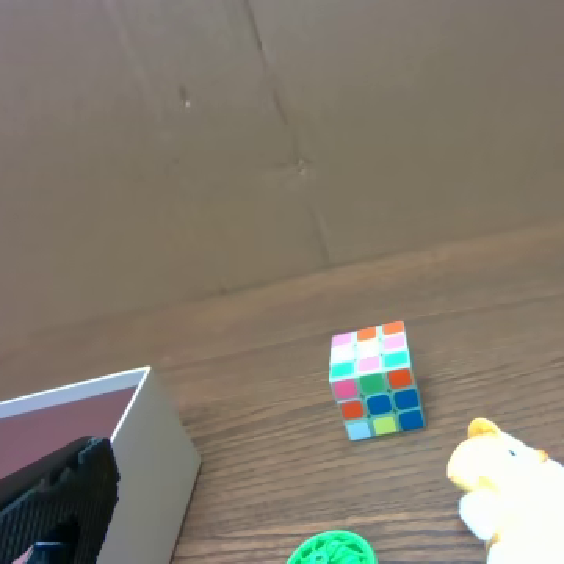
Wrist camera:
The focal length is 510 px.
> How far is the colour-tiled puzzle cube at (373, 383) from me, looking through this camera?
34 cm.
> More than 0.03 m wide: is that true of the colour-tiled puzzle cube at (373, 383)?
Yep.
